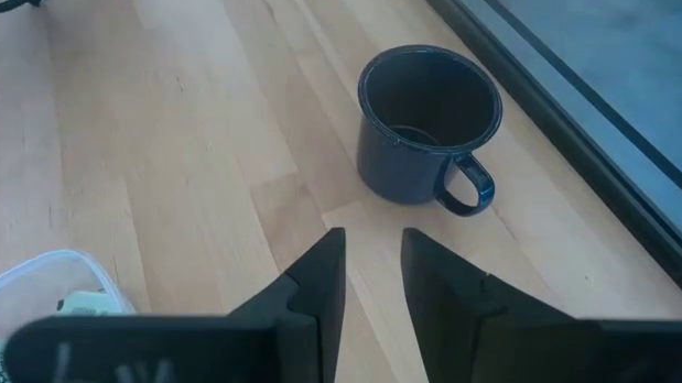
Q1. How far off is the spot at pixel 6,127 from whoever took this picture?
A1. I'd say 318 mm.

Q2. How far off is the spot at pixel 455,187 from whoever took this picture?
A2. I'd say 321 mm.

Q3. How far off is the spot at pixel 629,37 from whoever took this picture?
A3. I'd say 1214 mm.

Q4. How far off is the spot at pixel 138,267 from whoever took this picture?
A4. I'd say 267 mm.

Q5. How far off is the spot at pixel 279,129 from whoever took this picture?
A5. I'd say 340 mm.

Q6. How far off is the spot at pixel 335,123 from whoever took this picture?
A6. I'd say 348 mm.

